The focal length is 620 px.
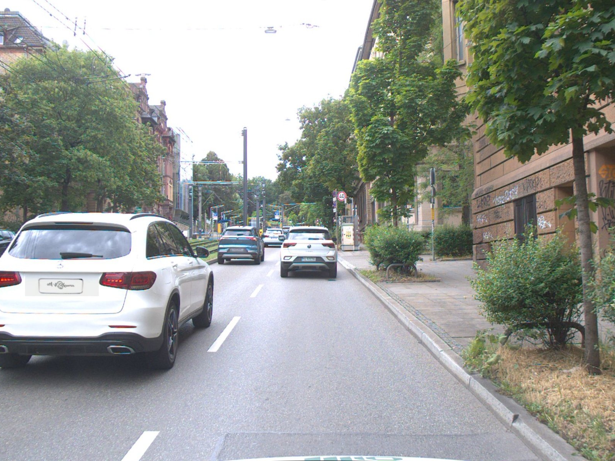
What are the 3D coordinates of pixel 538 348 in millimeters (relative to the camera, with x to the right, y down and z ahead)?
(2393, 1164, 6385)

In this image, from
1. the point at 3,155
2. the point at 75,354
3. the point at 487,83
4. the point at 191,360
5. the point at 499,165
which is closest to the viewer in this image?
the point at 75,354

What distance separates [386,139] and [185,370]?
35.3 ft

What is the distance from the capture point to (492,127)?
18.2 feet

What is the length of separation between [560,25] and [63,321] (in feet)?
15.0

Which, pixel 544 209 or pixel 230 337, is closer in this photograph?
pixel 230 337

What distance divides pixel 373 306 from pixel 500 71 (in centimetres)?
748

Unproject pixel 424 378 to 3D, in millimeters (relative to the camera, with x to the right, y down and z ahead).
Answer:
(1223, 1471, 6466)

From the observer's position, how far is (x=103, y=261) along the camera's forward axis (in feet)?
17.9

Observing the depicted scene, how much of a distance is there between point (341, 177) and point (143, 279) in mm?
34861

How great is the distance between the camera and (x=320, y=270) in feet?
61.5

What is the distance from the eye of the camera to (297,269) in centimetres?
1850

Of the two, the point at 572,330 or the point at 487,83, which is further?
the point at 572,330

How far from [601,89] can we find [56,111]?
42516 millimetres

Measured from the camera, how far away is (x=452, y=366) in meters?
6.81

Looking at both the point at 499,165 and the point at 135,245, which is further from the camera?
the point at 499,165

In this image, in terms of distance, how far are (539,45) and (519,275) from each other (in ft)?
6.58

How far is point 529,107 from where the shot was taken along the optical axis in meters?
5.40

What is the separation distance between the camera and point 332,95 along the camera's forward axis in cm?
4536

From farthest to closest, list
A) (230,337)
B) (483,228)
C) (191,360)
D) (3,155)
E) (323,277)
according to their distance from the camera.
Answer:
(3,155) → (323,277) → (483,228) → (230,337) → (191,360)

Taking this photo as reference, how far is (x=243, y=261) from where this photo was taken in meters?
28.5

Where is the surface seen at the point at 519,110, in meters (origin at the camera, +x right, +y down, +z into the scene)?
(1.86, -1.00, 5.38)

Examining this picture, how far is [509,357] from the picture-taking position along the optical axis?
601cm
